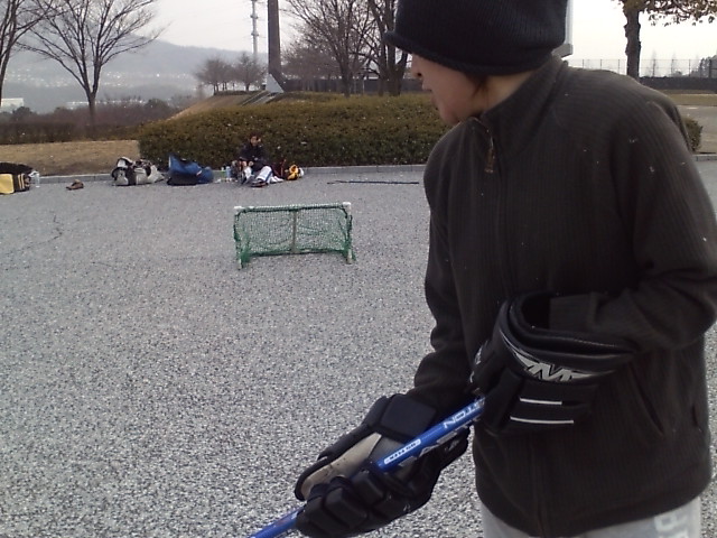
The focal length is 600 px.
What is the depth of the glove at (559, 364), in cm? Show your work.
Edges: (551, 305), (478, 421)
Actual span ≈ 17.8 cm
Span in pixels = √((551 - 478)² + (421 - 305)²) = 137 px
Depth = focal length · actual span / span in pixels = 600 · 17.8 / 137 = 78.0 cm
